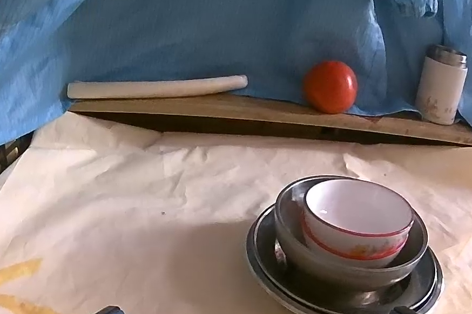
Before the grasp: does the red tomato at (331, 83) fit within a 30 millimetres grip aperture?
No
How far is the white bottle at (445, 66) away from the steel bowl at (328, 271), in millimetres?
About 387 millimetres, straight-line.
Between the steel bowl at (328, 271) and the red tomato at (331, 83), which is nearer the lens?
Pretty sure it's the steel bowl.
